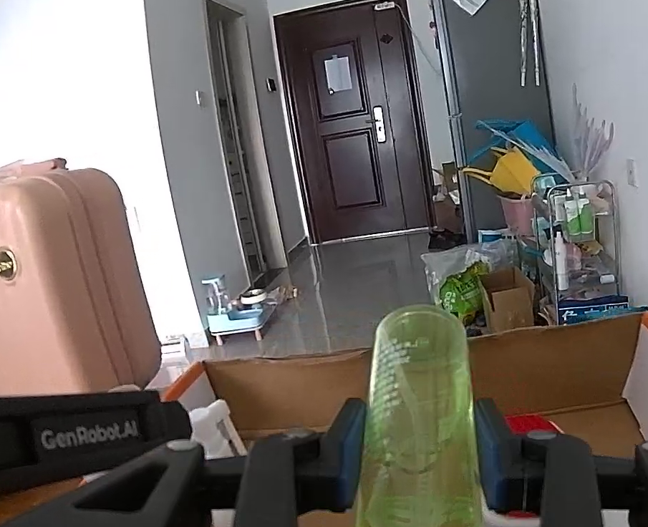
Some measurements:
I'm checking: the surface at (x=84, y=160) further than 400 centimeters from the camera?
No

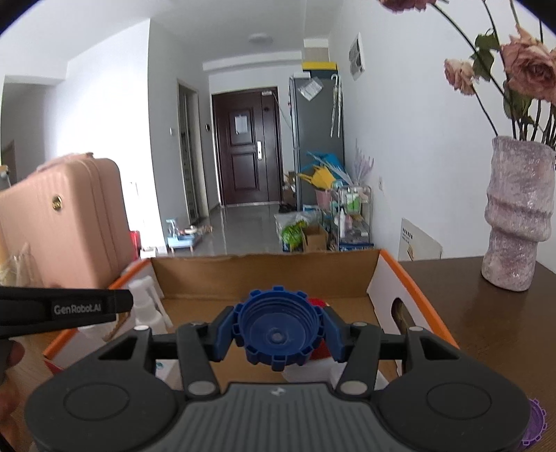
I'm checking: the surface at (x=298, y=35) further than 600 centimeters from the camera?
No

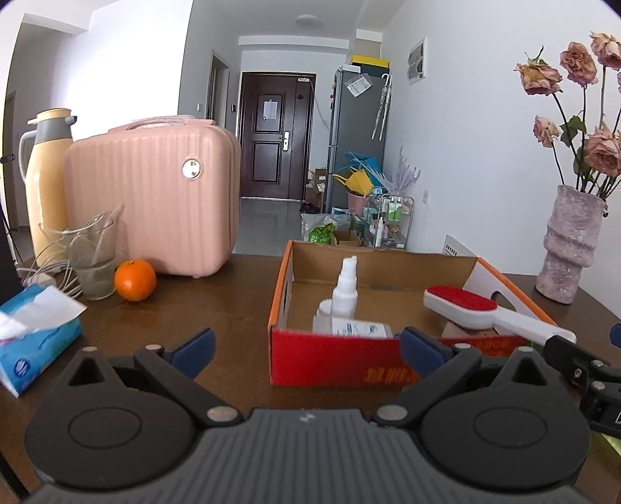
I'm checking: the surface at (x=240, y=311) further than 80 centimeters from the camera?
No

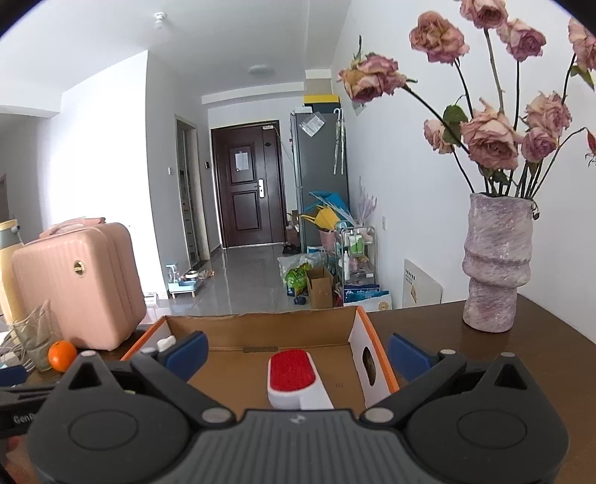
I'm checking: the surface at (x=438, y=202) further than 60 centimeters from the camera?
Yes

